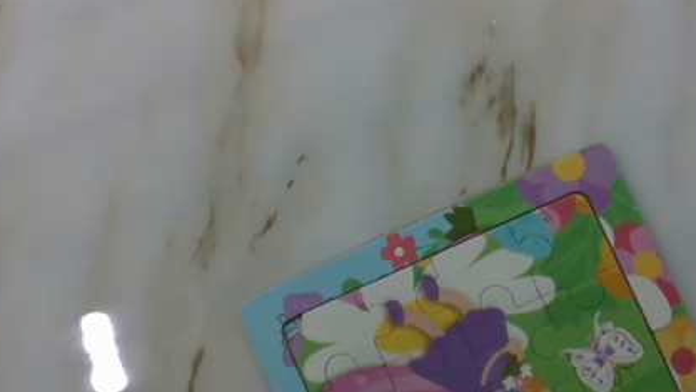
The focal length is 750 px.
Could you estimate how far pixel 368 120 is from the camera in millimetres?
281

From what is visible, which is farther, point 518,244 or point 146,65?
point 146,65

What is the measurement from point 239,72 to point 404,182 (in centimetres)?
7.5

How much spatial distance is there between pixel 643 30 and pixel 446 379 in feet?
0.47

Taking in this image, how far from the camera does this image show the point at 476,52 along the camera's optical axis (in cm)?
27.5

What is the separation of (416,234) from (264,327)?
66 mm

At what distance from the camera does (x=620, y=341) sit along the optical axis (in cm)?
25.9

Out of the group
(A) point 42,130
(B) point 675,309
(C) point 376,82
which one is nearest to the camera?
(B) point 675,309

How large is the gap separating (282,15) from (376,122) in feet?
0.18

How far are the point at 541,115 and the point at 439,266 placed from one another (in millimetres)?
66

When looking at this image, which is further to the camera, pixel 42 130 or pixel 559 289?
pixel 42 130

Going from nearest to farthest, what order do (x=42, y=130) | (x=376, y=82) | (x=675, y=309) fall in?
(x=675, y=309) < (x=376, y=82) < (x=42, y=130)

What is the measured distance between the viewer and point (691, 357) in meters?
0.26

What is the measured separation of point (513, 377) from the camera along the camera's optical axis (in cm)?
26.5

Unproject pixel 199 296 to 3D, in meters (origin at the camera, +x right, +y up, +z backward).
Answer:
(-0.056, -0.038, -0.290)

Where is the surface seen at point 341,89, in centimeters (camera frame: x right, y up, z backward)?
(-0.2, 4.0, -28.3)

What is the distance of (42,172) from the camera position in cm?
30.1

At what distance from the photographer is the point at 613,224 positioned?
0.855ft

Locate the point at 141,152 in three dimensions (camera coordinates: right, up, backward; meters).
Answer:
(-0.078, 0.016, -0.295)

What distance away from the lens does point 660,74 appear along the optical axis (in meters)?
0.26

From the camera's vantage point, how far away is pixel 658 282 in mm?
258

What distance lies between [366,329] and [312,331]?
2.0 cm

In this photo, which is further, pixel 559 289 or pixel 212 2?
pixel 212 2
